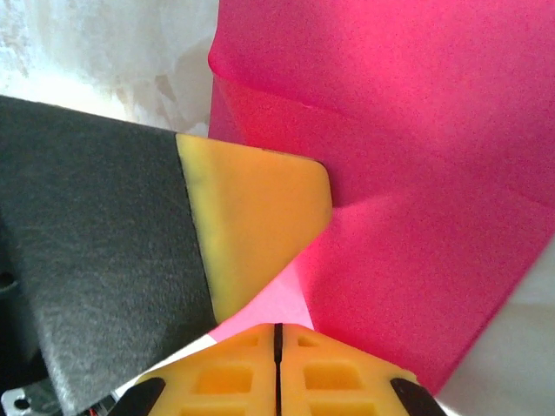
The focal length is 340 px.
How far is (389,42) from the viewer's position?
6.9 centimetres

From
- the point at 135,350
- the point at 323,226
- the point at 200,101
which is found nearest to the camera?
the point at 135,350

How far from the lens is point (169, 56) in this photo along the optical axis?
0.121 meters

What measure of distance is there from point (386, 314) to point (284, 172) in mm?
46

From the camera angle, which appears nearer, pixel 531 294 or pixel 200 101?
pixel 531 294

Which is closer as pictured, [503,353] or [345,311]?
[503,353]

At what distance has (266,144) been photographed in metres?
0.100

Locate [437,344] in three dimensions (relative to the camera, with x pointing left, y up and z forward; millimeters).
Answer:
(-37, -32, 79)

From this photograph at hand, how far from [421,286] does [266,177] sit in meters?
0.044

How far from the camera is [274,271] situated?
70 mm

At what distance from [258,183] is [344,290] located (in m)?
0.045

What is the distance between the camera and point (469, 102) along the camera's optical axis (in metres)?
0.062

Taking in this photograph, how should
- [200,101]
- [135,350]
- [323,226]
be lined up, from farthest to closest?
[200,101], [323,226], [135,350]

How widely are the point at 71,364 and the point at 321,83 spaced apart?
7.7 cm

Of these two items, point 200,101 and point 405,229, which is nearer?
point 405,229

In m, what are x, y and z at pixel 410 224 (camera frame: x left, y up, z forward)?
(-0.030, -0.004, 0.076)

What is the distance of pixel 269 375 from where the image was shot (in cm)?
6.4

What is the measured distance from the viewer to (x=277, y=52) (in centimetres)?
8.8

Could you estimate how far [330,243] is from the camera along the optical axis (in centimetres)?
9.3

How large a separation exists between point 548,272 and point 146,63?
0.140 meters

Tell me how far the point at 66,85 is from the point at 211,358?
0.194 metres

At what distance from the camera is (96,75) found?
0.164m

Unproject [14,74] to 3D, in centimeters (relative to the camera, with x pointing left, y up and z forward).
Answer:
(20.4, 10.4, 26.4)
